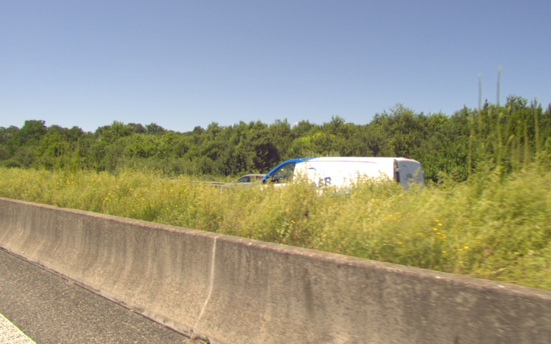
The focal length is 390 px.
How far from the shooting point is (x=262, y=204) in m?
5.85

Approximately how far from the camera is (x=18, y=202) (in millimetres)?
7013

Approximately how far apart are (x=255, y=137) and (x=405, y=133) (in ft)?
102

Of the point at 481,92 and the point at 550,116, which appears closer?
the point at 481,92

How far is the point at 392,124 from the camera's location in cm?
5919

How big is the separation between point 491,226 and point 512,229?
441 mm

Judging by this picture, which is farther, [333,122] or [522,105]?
[333,122]

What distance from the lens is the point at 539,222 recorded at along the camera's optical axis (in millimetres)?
2807

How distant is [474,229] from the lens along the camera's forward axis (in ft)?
10.2

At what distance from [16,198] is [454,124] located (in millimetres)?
54881

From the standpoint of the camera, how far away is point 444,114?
195 feet

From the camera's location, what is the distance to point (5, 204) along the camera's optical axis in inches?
293

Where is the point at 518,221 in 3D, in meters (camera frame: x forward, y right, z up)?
(2.94, 1.81, -0.36)

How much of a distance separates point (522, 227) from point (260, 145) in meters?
74.8

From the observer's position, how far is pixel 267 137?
77.5 meters

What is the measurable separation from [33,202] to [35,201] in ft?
0.17

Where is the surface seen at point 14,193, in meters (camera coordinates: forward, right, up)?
(8.50, -5.70, -0.44)

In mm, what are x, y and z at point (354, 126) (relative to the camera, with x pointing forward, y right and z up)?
(78704, 15834, 8941)

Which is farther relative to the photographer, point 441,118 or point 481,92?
point 441,118

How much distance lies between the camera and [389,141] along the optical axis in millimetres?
53295

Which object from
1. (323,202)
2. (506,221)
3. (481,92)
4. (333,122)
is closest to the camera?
(506,221)

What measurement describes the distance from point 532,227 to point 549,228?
0.33ft

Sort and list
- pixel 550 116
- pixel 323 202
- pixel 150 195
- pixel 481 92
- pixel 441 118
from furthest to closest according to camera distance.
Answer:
pixel 441 118
pixel 550 116
pixel 150 195
pixel 323 202
pixel 481 92
